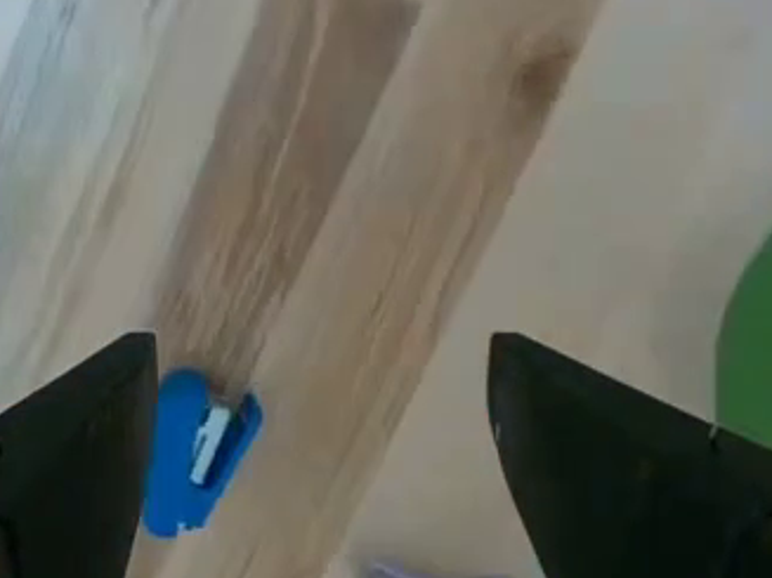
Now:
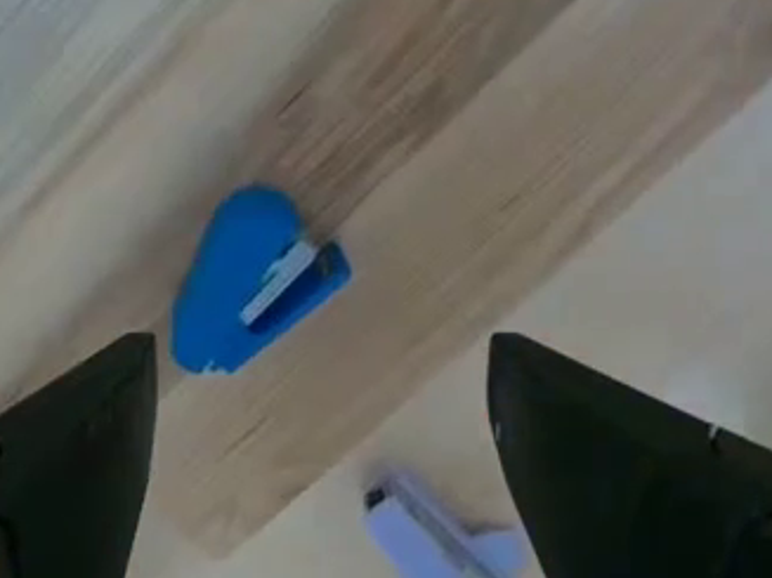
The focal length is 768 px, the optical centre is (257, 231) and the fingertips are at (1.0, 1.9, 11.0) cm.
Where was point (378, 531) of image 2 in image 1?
out of view
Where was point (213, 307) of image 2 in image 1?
[169, 479]
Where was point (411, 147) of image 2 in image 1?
[281, 298]
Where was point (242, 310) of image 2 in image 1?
[191, 474]
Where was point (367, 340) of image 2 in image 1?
[306, 462]
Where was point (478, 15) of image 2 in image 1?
[287, 194]
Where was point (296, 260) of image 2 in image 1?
[216, 422]
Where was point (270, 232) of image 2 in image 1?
[192, 406]
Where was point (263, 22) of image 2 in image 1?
[133, 253]
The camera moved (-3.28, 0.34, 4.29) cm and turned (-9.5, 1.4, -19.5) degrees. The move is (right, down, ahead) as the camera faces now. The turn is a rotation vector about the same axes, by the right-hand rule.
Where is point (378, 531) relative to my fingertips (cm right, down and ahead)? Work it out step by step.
Same point in image 1: out of view, so can't triangulate
Depth by eye ≈ 17.5 cm
Right of the camera = (x - centre x) · depth / focal length = (378 - 257) · 17.5 / 768 = 2.8 cm
Down from the camera = (y - centre y) · depth / focal length = (531 - 231) · 17.5 / 768 = 6.8 cm
From the fingertips = (right, down, depth) - fingertips = (2.8, 6.8, 17.5) - (1.0, 1.9, 11.0) = (1.8, 4.9, 6.5) cm
Between the fingers? no
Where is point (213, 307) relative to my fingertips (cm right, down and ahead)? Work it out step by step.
Same point in image 1: (169, 479)
Lens distortion: small
Corrected for the turn = (169, 479) rotated by (9.5, -1.4, 19.5) degrees = (99, 303)
Parallax in x = 99 - 213 = -114 px
Pixels from centre = 99 - 257 = -158 px
Depth = (focal length · move right - pixels from centre · move ahead) / parallax = (768 · (-3.28) - (-158) · 4.29) / (-114) = (-2519.04 - (-677.82)) / (-114) = -1841.22 / (-114) = 16.2 cm
Right of the camera = (x - centre x) · depth / focal length = (213 - 257) · 16.2 / 768 = -0.9 cm
Down from the camera = (y - centre y) · depth / focal length = (307 - 231) · 16.2 / 768 = 1.6 cm
From the fingertips = (right, down, depth) - fingertips = (-0.9, 1.6, 16.2) - (1.0, 1.9, 11.0) = (-1.9, -0.3, 5.2) cm
Between the fingers? no
